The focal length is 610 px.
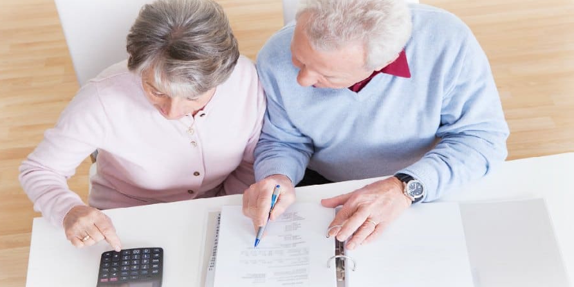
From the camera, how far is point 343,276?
1.37 m

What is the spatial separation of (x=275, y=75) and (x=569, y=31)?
7.31 feet

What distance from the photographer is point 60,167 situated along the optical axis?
165 centimetres

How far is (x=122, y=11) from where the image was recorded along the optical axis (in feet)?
6.28

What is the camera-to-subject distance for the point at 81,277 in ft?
4.69

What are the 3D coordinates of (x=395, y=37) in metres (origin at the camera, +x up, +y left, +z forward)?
(0.24, -0.25, 1.40)

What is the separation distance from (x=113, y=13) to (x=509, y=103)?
1890 mm

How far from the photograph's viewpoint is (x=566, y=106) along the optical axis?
2.88 metres

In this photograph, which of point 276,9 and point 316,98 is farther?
point 276,9

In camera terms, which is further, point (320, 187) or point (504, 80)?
point (504, 80)

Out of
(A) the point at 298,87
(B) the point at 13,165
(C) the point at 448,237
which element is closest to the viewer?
(C) the point at 448,237

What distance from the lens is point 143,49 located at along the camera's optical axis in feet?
4.45

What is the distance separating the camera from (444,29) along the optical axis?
5.17 feet

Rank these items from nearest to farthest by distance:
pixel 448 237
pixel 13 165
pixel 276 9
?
pixel 448 237
pixel 13 165
pixel 276 9

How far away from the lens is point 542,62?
3.08 metres

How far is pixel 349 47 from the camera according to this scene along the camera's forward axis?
1.40m

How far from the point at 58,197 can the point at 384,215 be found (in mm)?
819

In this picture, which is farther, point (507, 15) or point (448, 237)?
point (507, 15)

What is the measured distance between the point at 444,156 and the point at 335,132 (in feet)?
1.04

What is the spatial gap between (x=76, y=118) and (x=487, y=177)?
42.2 inches

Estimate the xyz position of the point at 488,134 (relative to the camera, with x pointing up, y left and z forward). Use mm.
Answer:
(23, -541, 1649)

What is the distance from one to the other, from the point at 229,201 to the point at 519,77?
1.98 m

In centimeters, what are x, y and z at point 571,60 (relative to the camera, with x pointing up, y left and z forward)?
(41, -142, 308)
